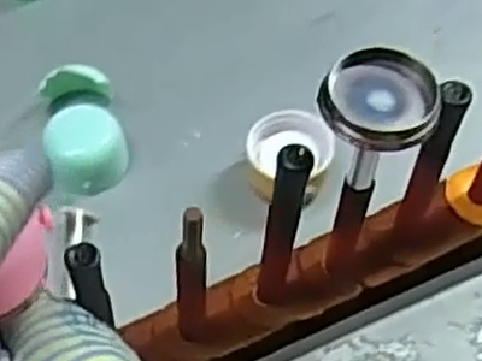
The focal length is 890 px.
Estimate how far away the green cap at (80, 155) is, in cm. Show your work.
Edge pixels: (86, 102), (86, 196)
Actual span ≈ 6.6 cm
Span in pixels = 196 - 102 = 94 px
Depth = focal length × actual span / span in pixels = 890 × 6.6 / 94 = 62.5 cm
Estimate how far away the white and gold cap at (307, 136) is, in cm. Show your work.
Edge pixels: (306, 111), (306, 201)
Actual span ≈ 6.2 cm
Span in pixels = 201 - 111 = 90 px
Depth = focal length × actual span / span in pixels = 890 × 6.2 / 90 = 61.3 cm
